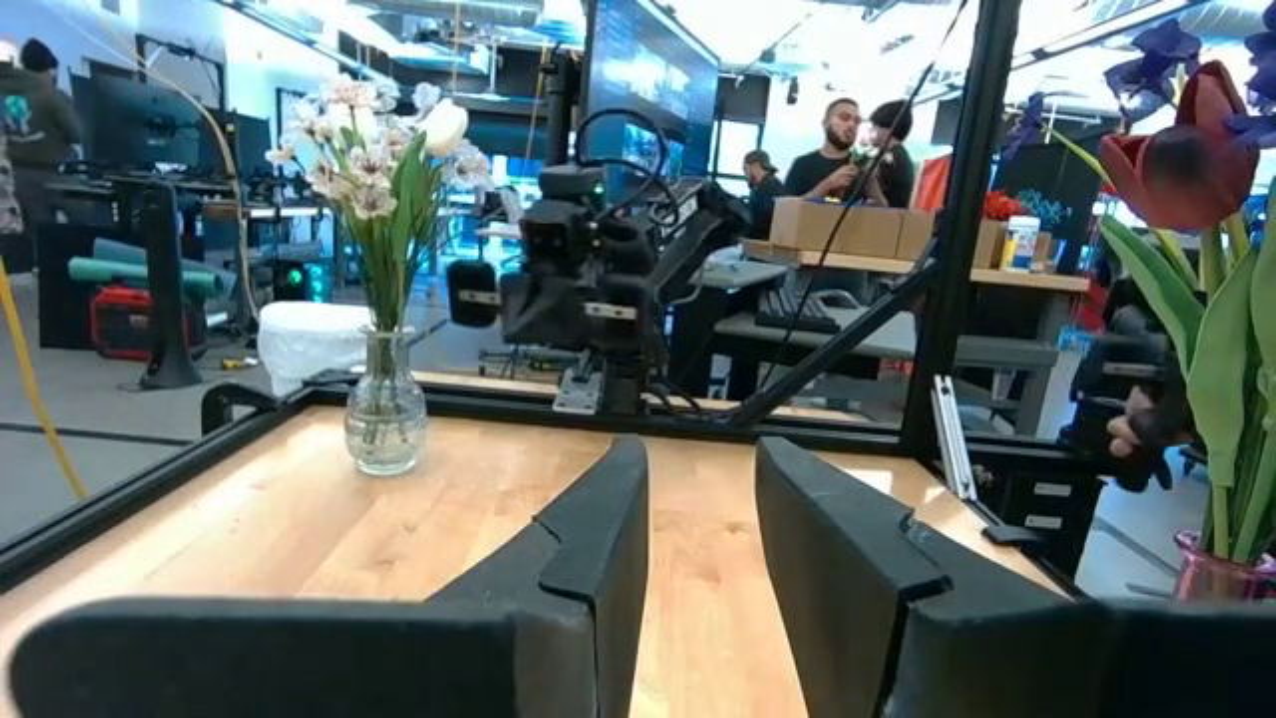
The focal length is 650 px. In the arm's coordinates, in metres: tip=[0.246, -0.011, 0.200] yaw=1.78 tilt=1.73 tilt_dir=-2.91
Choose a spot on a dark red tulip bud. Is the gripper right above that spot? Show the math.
Dark red tulip bud: pixel (1197, 168)
Going straight down, the gripper lands: below the picture
Gap right in the picture ≈ 0.167 m
Gap up in the picture ≈ 0.119 m
Picture right, in the arm's axes = (cos(yaw), sin(yaw)) = (cos(1.78), sin(1.78)) = (-0.208, 0.978)
Picture up, in the arm's axes = (-sin(yaw), cos(yaw)) = (-0.978, -0.208)
Move = gap right * picture right + gap up * picture up = 0.167 * (-0.208, 0.978) + 0.119 * (-0.978, -0.208) = (-0.151, 0.139) m
Goal = tip + move = (0.246, -0.011) + (-0.151, 0.139) = (0.095, 0.128) m
Length of the move = sqrt((-0.151)^2 + 0.139^2) = 0.205 m
Lined up (within 0.02 m)? 0.205 >= 0.02, so no
